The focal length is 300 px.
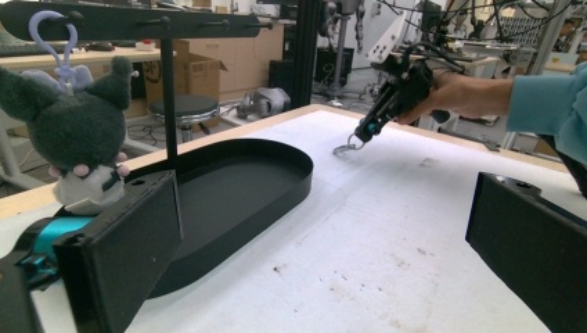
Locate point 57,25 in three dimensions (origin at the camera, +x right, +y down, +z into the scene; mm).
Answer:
(-167, -99, 211)

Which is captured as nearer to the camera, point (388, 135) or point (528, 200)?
point (528, 200)

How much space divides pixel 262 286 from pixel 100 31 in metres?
0.24

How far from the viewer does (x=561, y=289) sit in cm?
6.3

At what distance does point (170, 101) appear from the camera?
322mm

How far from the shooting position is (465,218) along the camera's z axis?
1.173 ft

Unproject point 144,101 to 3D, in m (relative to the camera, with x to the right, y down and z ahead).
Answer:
(-1.217, -0.524, 2.441)

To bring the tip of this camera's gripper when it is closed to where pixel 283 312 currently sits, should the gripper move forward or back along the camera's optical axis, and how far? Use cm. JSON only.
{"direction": "forward", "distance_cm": 10.9}

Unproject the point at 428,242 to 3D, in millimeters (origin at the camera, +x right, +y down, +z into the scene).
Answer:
(140, 79, 311)

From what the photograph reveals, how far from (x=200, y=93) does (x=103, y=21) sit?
2.03m

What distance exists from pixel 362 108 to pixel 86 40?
3199 mm

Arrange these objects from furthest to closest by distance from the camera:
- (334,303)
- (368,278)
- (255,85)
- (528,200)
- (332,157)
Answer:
(255,85)
(332,157)
(368,278)
(334,303)
(528,200)

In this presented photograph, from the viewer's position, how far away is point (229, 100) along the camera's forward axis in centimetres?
315.6

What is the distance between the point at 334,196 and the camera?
379mm

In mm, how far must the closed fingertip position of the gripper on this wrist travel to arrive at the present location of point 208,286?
172

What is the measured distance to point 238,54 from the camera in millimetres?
3049

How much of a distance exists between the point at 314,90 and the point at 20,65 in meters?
3.07

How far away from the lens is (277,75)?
3222mm

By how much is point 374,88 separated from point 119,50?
3.18m

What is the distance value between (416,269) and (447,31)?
229.3 centimetres

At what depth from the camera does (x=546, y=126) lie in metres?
0.37

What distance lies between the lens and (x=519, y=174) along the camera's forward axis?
489mm

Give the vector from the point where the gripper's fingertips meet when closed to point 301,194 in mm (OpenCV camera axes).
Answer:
(-1, 26, 239)

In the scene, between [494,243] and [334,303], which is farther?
[334,303]

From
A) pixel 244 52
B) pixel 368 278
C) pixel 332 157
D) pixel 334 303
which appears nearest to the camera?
pixel 334 303

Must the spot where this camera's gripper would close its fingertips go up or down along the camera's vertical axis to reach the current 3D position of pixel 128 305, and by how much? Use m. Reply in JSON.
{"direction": "down", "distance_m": 0.022}

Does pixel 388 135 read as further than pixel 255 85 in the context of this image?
No
